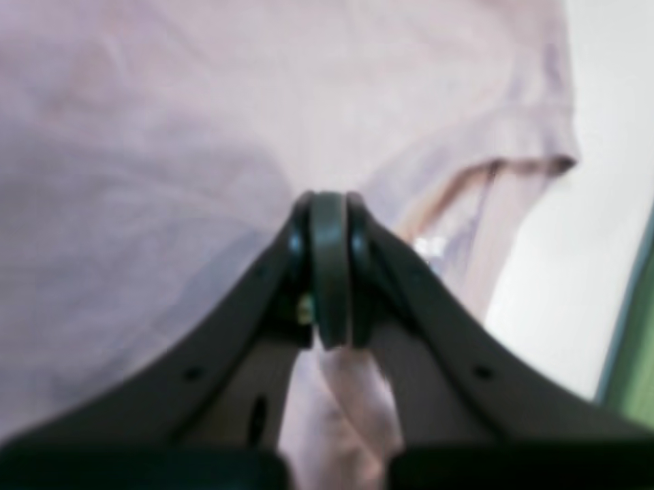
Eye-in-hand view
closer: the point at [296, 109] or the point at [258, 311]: The point at [258, 311].
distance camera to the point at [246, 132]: 0.13 m.
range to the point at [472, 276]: 0.16 m.
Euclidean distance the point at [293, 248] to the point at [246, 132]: 0.06 m.
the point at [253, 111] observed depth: 0.13 m.
